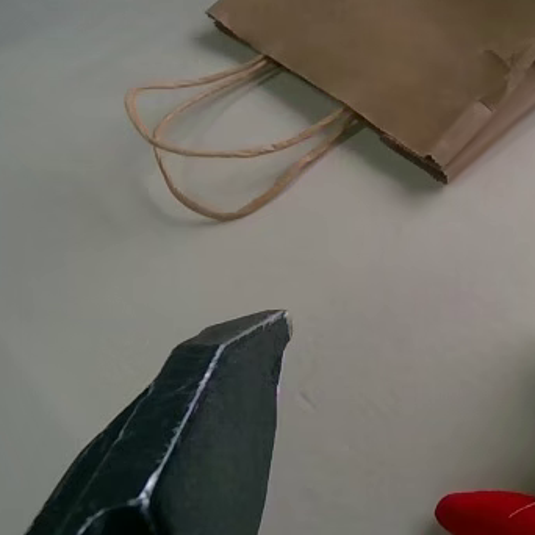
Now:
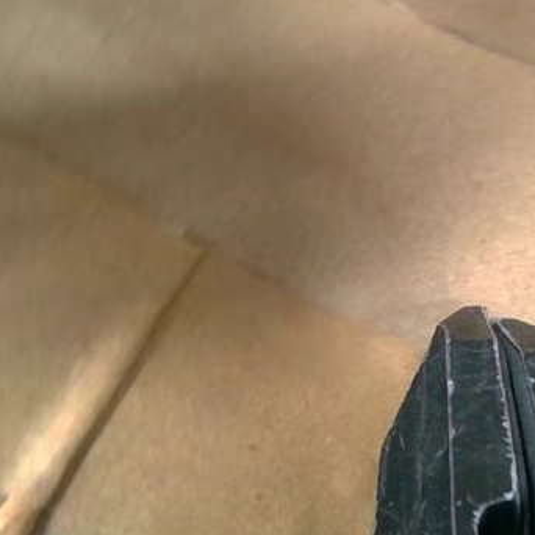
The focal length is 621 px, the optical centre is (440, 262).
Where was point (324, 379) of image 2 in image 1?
[265, 210]
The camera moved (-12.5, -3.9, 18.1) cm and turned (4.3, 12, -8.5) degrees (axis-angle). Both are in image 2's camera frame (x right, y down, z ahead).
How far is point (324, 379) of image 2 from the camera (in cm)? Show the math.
In image 1: (265, 210)
Lens distortion: small
Corrected for the turn = (265, 210) rotated by (-4.3, -12, 8.5) degrees = (123, 217)
Shift in x = 123 - 324 = -201 px
Pixels from centre = 123 - 440 = -317 px
Depth = (focal length * move right - pixels from centre * move ahead) / shift = (621 * (-12.5) - (-317) * 18.1) / (-201) = (-7762.5 - (-5737.7)) / (-201) = -2024.8 / (-201) = 10.1 cm
